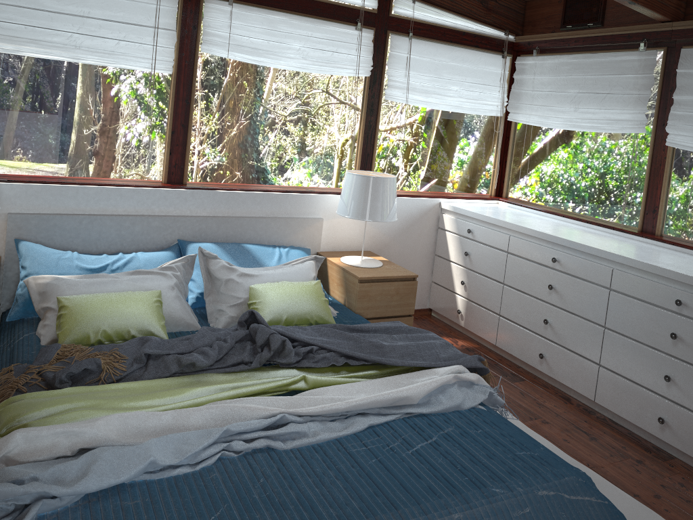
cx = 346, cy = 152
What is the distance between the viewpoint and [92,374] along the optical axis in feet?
7.49

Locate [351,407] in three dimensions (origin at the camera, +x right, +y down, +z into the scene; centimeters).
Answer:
(2, 95, 221)

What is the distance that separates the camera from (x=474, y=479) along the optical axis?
1.96 meters

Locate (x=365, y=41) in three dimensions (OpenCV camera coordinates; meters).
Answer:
(0.13, -0.79, 4.19)

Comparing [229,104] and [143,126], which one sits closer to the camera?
[143,126]

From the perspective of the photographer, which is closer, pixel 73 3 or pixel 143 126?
pixel 73 3

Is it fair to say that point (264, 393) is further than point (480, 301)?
No

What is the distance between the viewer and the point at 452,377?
2.48 metres

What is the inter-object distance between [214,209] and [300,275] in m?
0.74

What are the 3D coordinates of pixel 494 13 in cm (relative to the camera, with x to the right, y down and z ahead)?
(120, -113, 479)

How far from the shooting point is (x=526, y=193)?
4714 mm

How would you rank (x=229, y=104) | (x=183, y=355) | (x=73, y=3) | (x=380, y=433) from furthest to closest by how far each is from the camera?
(x=229, y=104) → (x=73, y=3) → (x=183, y=355) → (x=380, y=433)

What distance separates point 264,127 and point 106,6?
1.20 m

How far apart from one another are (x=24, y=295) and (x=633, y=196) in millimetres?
3634

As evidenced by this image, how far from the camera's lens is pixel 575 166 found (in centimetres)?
431

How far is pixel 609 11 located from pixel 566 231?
165 cm

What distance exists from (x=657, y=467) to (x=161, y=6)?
3537 millimetres

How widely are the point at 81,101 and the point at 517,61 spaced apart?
128 inches

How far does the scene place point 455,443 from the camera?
2.17m

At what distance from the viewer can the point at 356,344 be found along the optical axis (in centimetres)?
266

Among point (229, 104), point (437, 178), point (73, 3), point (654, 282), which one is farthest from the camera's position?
point (437, 178)

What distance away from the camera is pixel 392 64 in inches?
170

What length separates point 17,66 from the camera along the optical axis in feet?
10.6
